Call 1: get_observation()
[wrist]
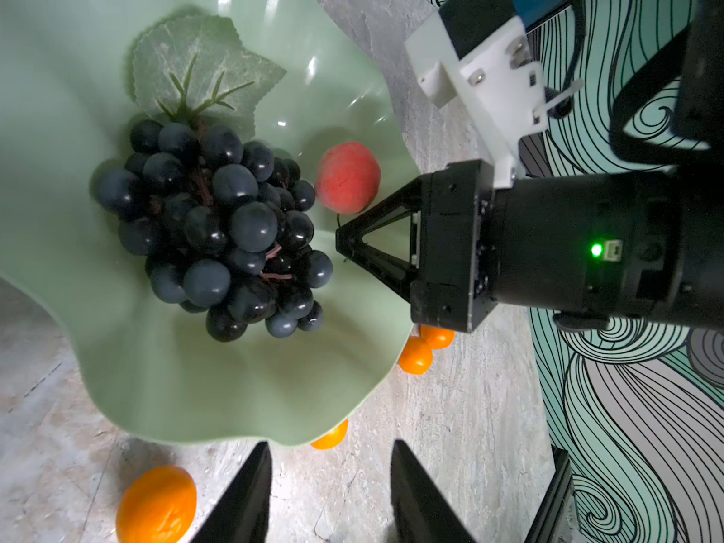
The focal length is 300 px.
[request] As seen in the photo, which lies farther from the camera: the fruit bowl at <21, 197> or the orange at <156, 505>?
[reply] the orange
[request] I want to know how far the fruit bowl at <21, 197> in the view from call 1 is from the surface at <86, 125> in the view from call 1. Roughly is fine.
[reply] 4 cm
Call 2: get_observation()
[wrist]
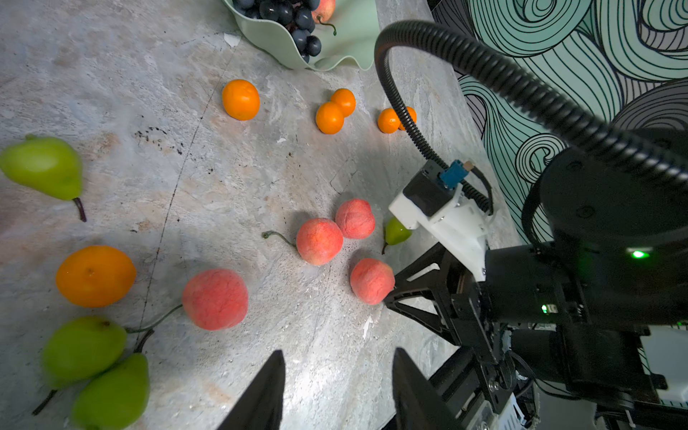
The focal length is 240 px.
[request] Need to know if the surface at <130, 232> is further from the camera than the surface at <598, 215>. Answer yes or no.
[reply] yes
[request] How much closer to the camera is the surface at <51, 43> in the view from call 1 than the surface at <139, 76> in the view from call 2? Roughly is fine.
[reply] 10 cm
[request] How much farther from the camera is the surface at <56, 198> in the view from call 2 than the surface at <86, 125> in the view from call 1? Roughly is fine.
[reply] 4 cm
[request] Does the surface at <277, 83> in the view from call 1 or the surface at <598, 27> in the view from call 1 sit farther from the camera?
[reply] the surface at <598, 27> in the view from call 1
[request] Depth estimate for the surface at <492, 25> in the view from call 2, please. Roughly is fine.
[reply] 59 cm
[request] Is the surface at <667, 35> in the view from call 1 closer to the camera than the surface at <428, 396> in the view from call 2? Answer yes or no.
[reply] no
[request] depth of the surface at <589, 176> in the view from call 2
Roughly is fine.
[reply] 12 cm
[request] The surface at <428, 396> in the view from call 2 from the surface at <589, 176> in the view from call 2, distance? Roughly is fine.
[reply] 13 cm
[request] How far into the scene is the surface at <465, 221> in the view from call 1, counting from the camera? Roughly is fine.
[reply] 12 cm
